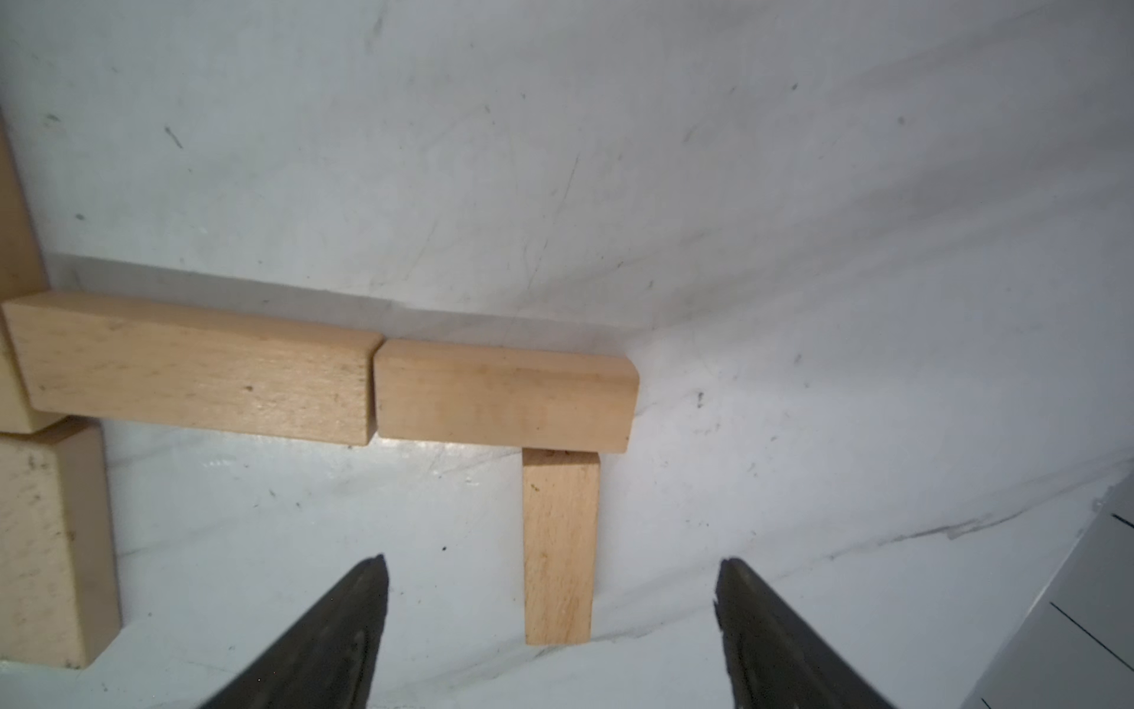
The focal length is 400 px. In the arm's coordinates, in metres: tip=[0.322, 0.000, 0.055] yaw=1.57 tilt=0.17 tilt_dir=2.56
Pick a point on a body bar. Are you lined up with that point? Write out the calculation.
Body bar: at (503, 396)
Going straight down, the gripper lands at: (543, 491)
Offset right in the image ≈ -0.011 m
Offset up in the image ≈ 0.031 m
Image right, in the arm's axes = (cos(yaw), sin(yaw)) = (cos(1.57), sin(1.57)) = (0.001, 1.000)
Image up, in the arm's axes = (-sin(yaw), cos(yaw)) = (-1.000, 0.001)
Move = offset right × image right + offset up × image up = -0.011 × (0.001, 1.000) + 0.031 × (-1.000, 0.001) = (-0.031, -0.011) m
Target = tip + move = (0.322, 0.000) + (-0.031, -0.011) = (0.291, -0.011) m
Length of the move = √((-0.031)² + (-0.011)²) = 0.033 m
Lined up (within 0.02 m)? 0.033 ≥ 0.02, so no
